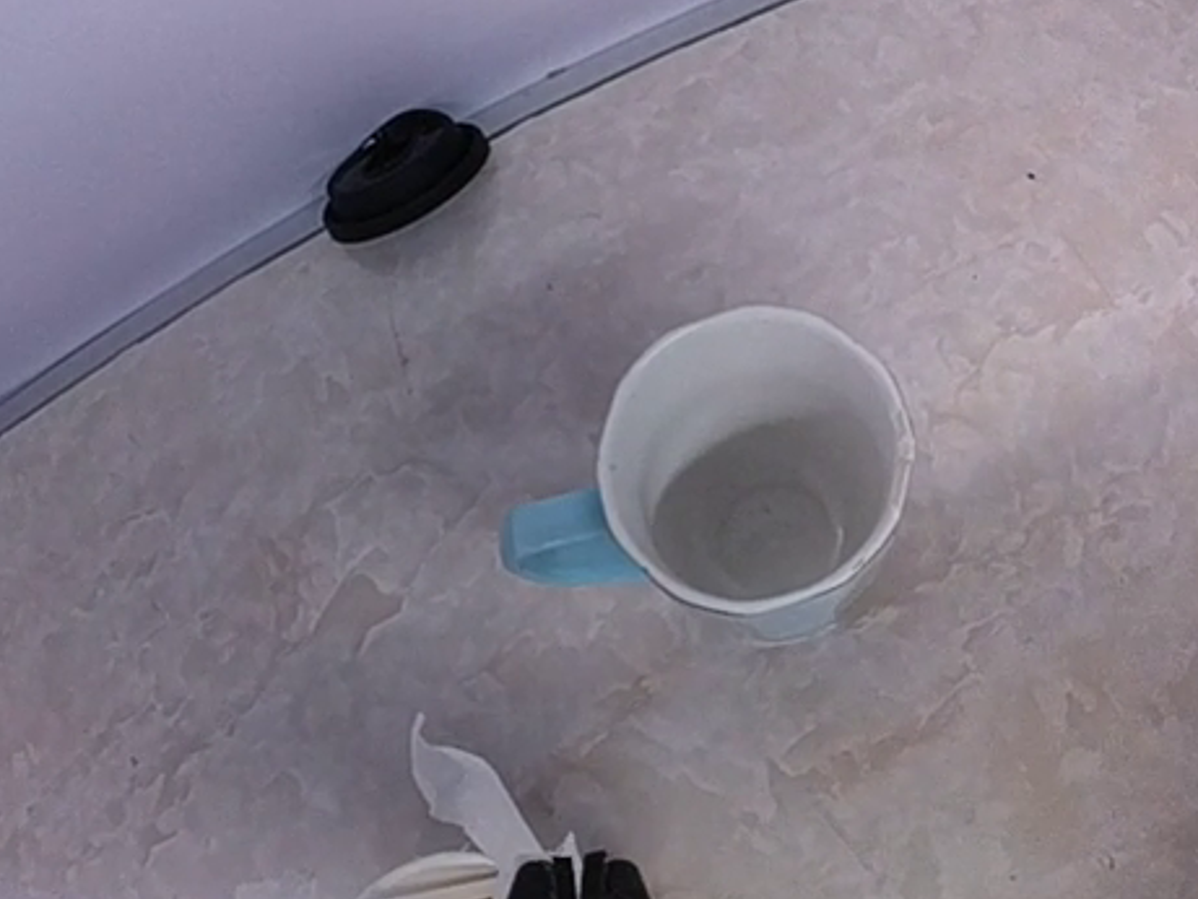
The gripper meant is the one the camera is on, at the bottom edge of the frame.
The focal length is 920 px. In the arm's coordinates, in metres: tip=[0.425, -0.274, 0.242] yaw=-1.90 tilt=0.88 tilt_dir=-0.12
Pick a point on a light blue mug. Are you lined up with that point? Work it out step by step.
Light blue mug: at (754, 455)
Going straight down, the gripper lands at: (740, 828)
Offset right in the image: about 0.016 m
Offset up in the image: about 0.125 m
Image right, in the arm's axes = (cos(yaw), sin(yaw)) = (cos(-1.90), sin(-1.90)) = (-0.323, -0.946)
Image up, in the arm's axes = (-sin(yaw), cos(yaw)) = (0.946, -0.323)
Move = offset right * image right + offset up * image up = 0.016 * (-0.323, -0.946) + 0.125 * (0.946, -0.323) = (0.113, -0.056) m
Goal = tip + move = (0.425, -0.274) + (0.113, -0.056) = (0.538, -0.330) m
Distance to move = sqrt(0.113^2 + (-0.056)^2) = 0.126 m
Lined up (within 0.02 m)? 0.126 >= 0.02, so no
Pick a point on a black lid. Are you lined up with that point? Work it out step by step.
Black lid: at (424, 154)
Going straight down, the gripper lands at: (740, 828)
Offset right in the image: about -0.115 m
Offset up in the image: about 0.295 m
Image right, in the arm's axes = (cos(yaw), sin(yaw)) = (cos(-1.90), sin(-1.90)) = (-0.323, -0.946)
Image up, in the arm's axes = (-sin(yaw), cos(yaw)) = (0.946, -0.323)
Move = offset right * image right + offset up * image up = -0.115 * (-0.323, -0.946) + 0.295 * (0.946, -0.323) = (0.316, 0.014) m
Goal = tip + move = (0.425, -0.274) + (0.316, 0.014) = (0.741, -0.260) m
Distance to move = sqrt(0.316^2 + 0.014^2) = 0.316 m
Lined up (within 0.02 m)? 0.316 >= 0.02, so no
